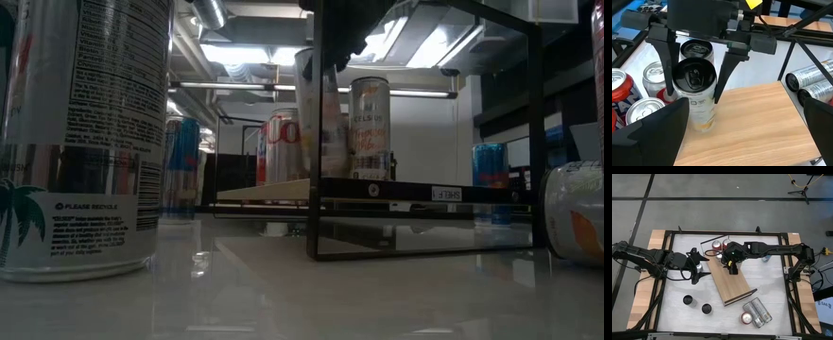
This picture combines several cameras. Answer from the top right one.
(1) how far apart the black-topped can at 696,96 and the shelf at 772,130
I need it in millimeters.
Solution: I'd say 212 millimeters.
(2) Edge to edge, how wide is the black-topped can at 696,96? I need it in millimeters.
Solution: 46 millimeters, roughly.
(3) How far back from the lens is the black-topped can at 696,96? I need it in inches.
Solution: It's roughly 8.7 inches from the lens.
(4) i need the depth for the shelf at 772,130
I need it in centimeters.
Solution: Somewhere near 36.4 centimeters.
